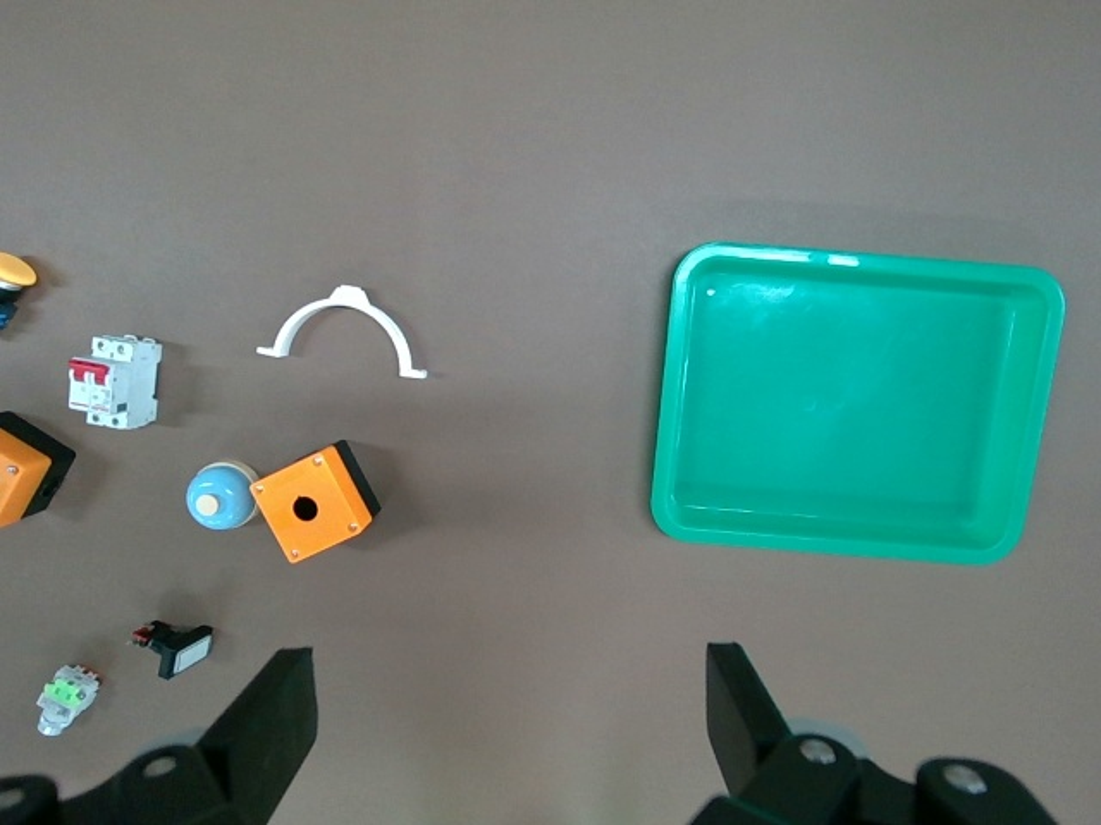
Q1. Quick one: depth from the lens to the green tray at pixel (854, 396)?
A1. 598 millimetres

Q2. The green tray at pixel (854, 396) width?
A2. 325 millimetres

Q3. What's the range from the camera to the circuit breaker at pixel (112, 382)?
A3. 552 millimetres

